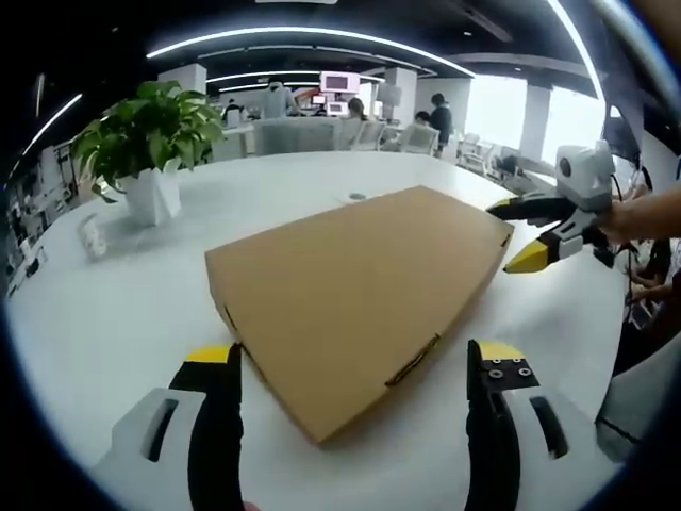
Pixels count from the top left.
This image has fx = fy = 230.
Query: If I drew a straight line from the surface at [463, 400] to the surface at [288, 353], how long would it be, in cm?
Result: 16.1 cm.
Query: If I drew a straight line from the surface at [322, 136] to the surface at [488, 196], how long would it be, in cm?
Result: 80.5 cm.
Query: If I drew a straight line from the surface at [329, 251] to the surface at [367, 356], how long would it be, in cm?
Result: 8.4 cm.
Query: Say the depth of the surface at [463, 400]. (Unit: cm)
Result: 14.5 cm.
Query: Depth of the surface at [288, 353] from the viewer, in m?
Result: 0.094 m.
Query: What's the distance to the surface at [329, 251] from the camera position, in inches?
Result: 6.3 in.
